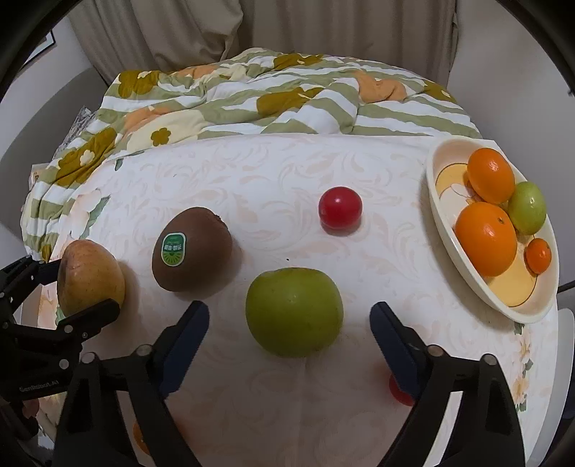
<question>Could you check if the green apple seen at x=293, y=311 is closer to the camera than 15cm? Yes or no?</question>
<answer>Yes.</answer>
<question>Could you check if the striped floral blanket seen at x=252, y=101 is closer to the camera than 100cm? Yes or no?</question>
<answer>Yes.</answer>
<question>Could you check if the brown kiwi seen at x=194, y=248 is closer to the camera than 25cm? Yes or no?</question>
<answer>Yes.</answer>
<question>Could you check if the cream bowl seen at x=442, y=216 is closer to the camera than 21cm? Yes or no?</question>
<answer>Yes.</answer>
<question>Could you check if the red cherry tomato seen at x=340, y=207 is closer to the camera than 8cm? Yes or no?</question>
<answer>No.</answer>
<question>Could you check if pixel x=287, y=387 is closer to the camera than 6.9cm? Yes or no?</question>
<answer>No.</answer>
